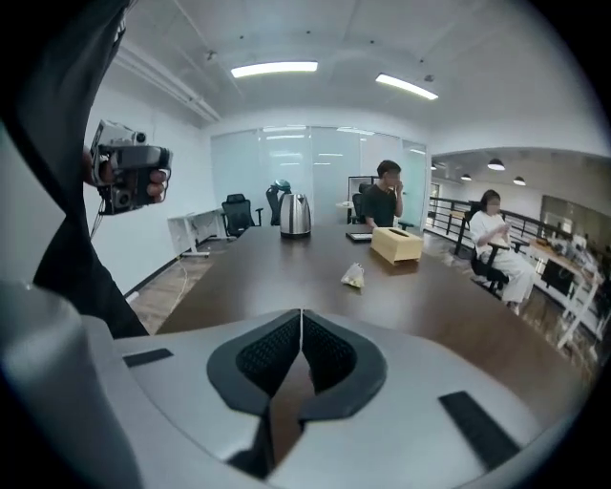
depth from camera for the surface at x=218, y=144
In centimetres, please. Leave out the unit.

255.8

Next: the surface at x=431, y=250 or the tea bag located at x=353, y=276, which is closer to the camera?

tea bag located at x=353, y=276

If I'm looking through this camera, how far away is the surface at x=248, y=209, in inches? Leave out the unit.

100.9

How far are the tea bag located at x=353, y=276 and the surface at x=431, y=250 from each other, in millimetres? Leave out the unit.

2950

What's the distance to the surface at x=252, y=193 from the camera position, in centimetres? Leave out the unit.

298.0

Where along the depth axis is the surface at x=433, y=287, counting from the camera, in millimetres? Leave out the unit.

300

